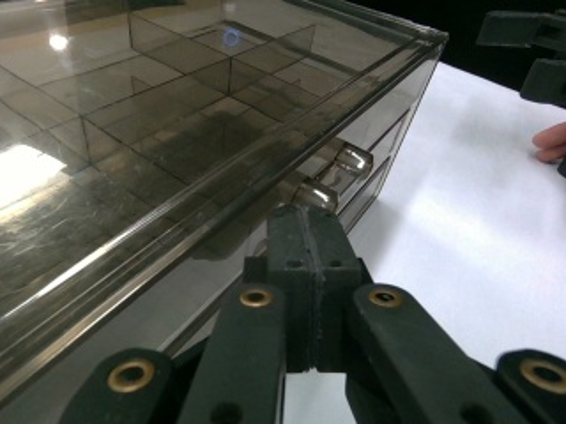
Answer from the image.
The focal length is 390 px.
[request] camera to the point at (358, 235) distance pls
No need to be exact.
[reply] 226 mm
[request] How far from the camera would you say the point at (494, 287) is? No need to be exact.
[reply] 217 mm
[request] what is distance of the point at (413, 287) to the camera
No need to be exact.
[reply] 206 mm
[request] Can you tell if the point at (386, 304) is closer to the camera than the point at (462, 253)?
[reply] yep
[request] What depth does the camera see the point at (372, 338) at? No need to be exact.
[reply] 63 mm
[request] how far away is the point at (338, 302) from the camera in this shot
No need to be exact.
[reply] 79 mm
[request] In the actual world, the point at (413, 287) is how far from the point at (338, 302)? No need to be exact.
[reply] 140 mm
